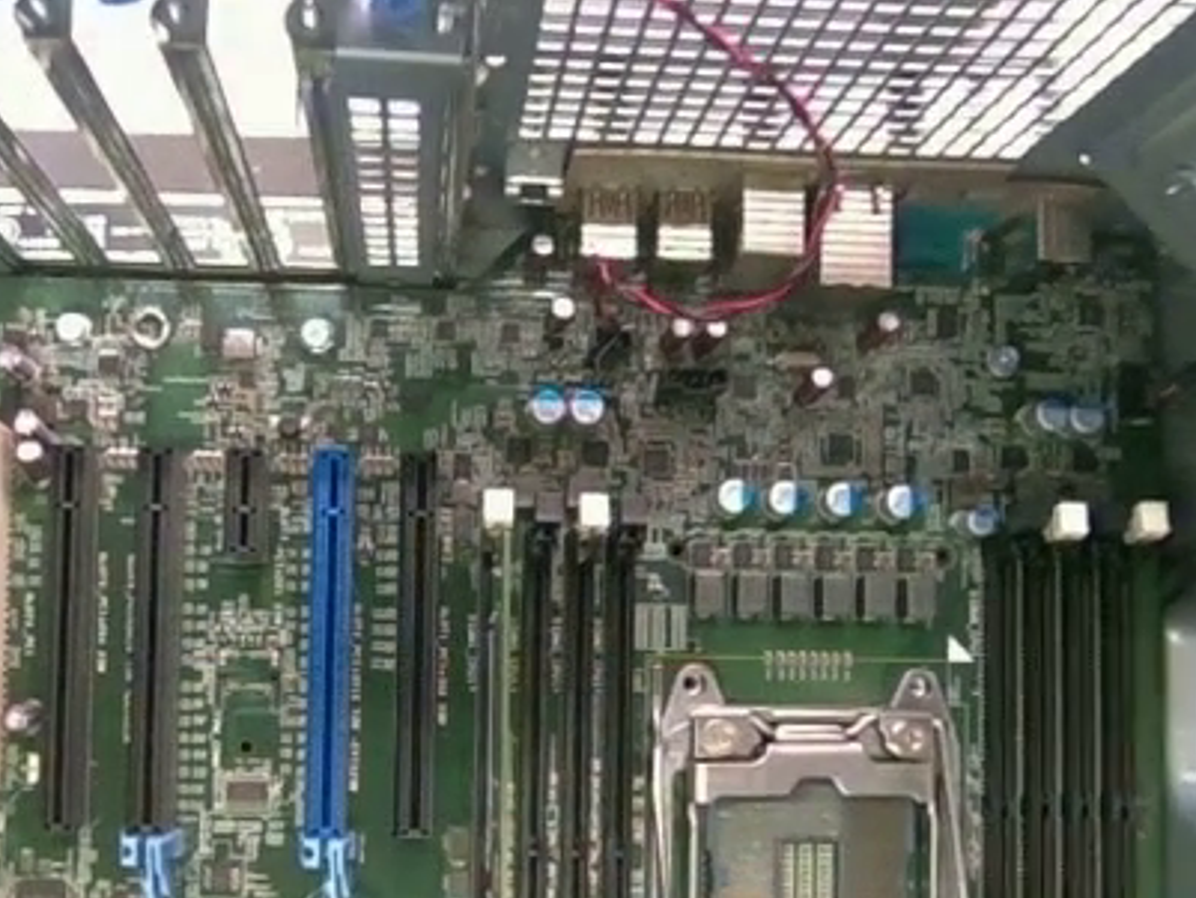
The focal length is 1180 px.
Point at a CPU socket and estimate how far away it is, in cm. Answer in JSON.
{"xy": [809, 884], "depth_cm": 28.6}
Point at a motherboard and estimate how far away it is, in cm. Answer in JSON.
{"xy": [365, 666], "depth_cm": 28.6}
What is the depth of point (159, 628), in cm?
27.6
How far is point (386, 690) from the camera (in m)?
0.286
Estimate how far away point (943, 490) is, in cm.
29.5
